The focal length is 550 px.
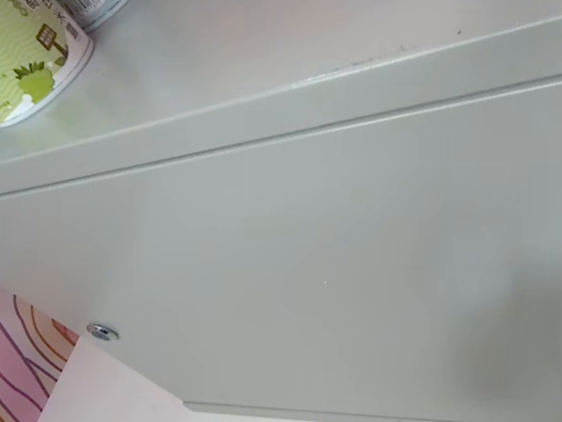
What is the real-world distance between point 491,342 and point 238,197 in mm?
168

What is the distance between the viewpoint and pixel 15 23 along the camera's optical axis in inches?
12.57

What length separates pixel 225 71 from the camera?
24.0 centimetres

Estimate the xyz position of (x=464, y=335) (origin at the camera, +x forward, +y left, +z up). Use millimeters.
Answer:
(308, -109, -69)

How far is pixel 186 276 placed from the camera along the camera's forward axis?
357mm

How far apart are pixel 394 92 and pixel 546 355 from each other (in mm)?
198

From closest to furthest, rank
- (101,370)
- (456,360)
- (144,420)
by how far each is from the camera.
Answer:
(456,360) < (144,420) < (101,370)

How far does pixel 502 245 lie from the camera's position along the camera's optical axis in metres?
0.23

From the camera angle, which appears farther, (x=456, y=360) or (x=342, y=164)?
(x=456, y=360)

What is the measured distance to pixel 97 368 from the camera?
0.77 meters

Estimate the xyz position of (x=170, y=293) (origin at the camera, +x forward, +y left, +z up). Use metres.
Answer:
(0.387, 0.072, -0.054)

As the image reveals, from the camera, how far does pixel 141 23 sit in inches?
13.33

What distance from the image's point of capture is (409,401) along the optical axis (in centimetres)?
41.6

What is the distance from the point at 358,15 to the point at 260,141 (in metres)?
0.06

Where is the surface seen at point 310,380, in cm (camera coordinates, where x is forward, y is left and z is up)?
(44.4, -2.6, -13.0)

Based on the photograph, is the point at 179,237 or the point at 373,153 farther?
the point at 179,237

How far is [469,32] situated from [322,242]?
5.31 inches

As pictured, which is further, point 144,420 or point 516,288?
point 144,420

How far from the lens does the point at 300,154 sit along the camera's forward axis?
0.23 metres

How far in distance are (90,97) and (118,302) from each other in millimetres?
170

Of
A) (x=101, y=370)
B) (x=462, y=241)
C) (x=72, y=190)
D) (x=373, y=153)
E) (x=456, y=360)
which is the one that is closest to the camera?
(x=373, y=153)

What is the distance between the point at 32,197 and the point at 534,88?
277 mm

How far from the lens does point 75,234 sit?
0.36m
